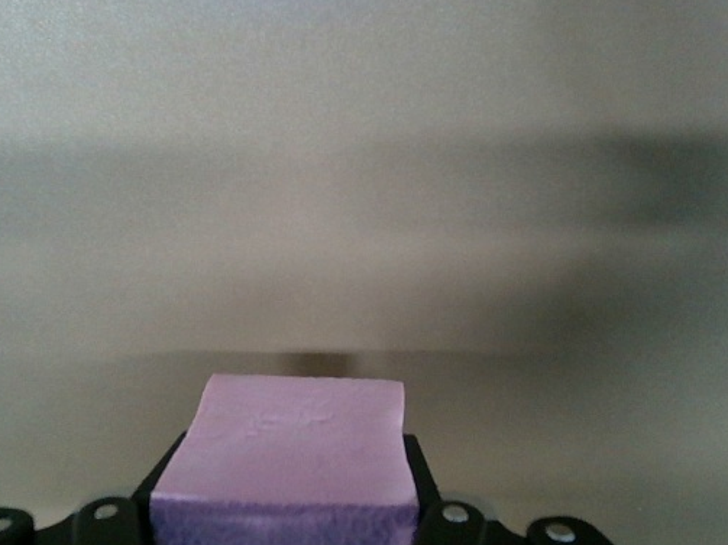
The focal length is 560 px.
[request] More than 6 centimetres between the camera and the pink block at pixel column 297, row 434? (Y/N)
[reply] Y
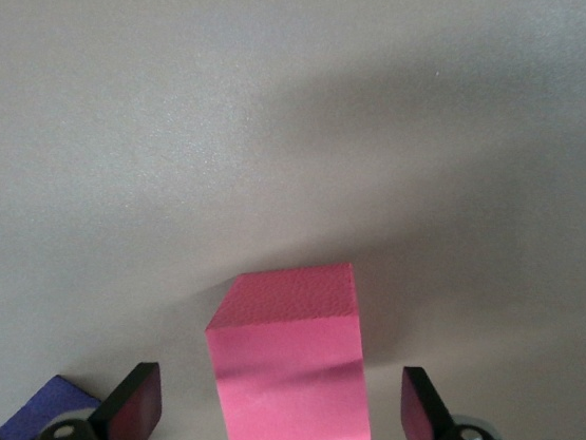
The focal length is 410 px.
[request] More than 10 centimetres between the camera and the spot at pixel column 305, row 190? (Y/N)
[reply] Y
